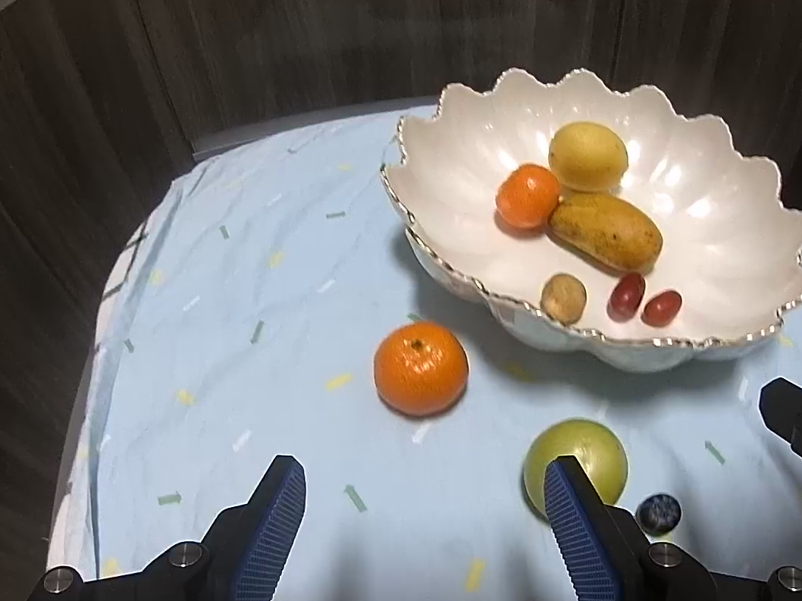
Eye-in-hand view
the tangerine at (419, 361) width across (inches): 1.8
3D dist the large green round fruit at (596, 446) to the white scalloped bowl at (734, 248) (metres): 0.214
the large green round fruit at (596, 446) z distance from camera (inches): 7.3
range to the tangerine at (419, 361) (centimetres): 22.3
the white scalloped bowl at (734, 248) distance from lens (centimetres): 28.0
